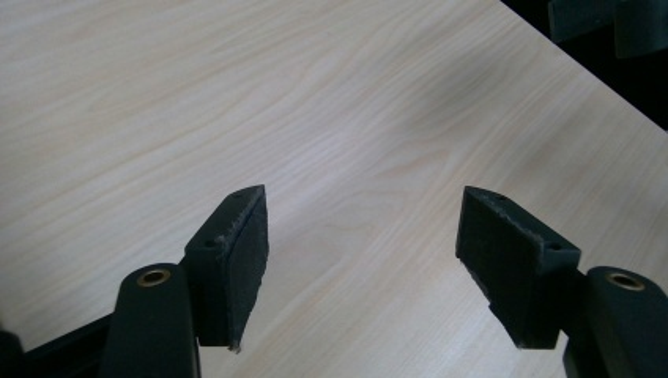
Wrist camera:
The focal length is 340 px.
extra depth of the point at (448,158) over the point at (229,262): 0.202 meters.
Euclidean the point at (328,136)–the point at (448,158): 0.098 meters.
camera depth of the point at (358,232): 0.232 meters.
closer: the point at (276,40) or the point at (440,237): The point at (440,237).
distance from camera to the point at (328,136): 0.261 meters.
